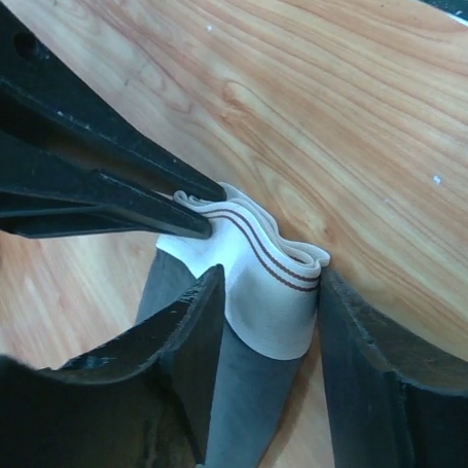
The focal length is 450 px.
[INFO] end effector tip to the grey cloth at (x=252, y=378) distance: 4.1 cm
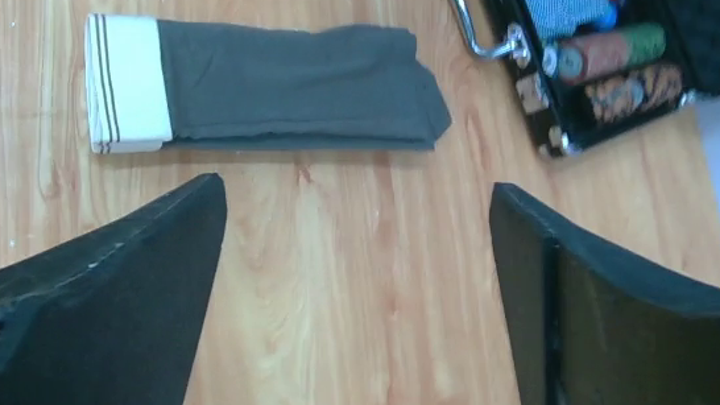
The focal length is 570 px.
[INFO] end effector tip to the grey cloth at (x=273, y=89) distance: 21.4 cm
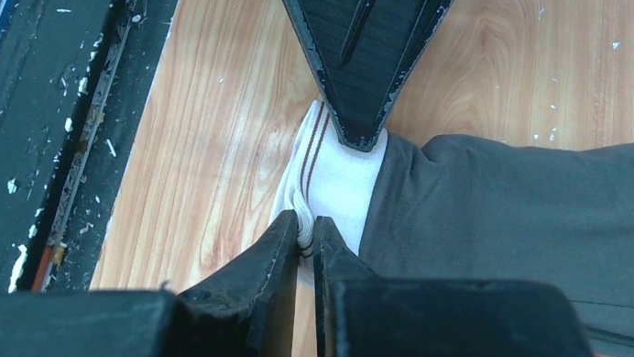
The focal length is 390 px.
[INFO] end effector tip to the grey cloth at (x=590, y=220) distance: 12.5 cm
